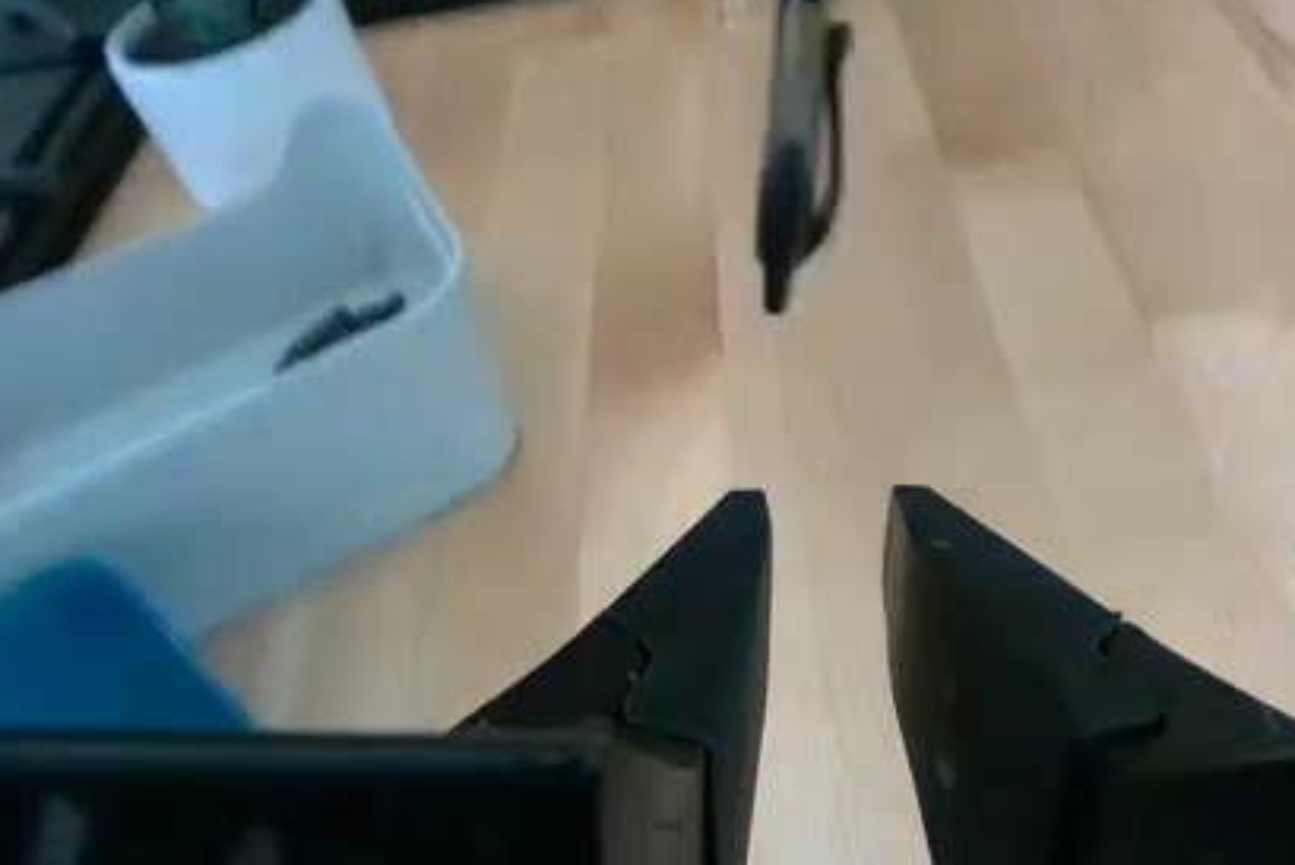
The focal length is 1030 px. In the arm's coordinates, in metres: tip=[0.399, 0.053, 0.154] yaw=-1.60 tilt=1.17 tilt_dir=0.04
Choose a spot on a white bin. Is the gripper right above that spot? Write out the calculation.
White bin: at (55, 422)
Spot straight below the gripper: below the picture
Offset right in the picture ≈ -0.288 m
Offset up in the picture ≈ 0.187 m
Picture right, in the arm's axes = (cos(yaw), sin(yaw)) = (cos(-1.60), sin(-1.60)) = (-0.029, -1.000)
Picture up, in the arm's axes = (-sin(yaw), cos(yaw)) = (1.000, -0.029)
Move = offset right × picture right + offset up × picture up = -0.288 × (-0.029, -1.000) + 0.187 × (1.000, -0.029) = (0.195, 0.283) m
Goal = tip + move = (0.399, 0.053) + (0.195, 0.283) = (0.594, 0.336) m
Length of the move = √(0.195² + 0.283²) = 0.344 m
Lined up (within 0.02 m)? 0.344 ≥ 0.02, so no
